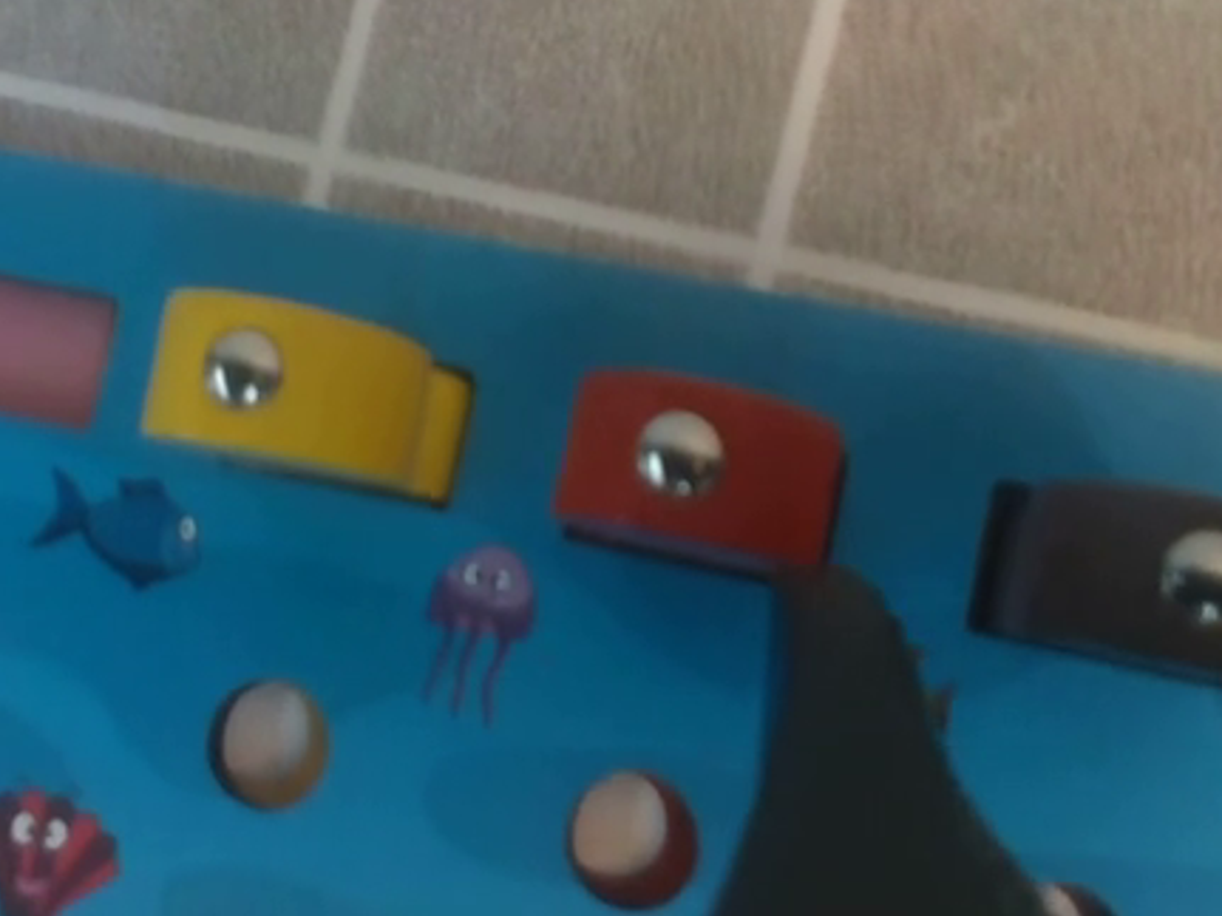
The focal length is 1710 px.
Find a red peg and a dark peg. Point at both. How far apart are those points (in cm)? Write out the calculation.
Red peg: pixel (698, 469), depth ≈ 13.6 cm
Dark peg: pixel (1152, 579), depth ≈ 13.6 cm
Difference in the image plane ≈ 3.7 cm
Depth difference = 13.6 - 13.6 = 0.0 cm
Distance = √(difference in the image plane² + depth difference²) = √(3.7² + 0.0²) = 3.7 cm
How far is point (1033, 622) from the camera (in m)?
0.144
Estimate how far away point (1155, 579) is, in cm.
13.6
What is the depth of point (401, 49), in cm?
18.2
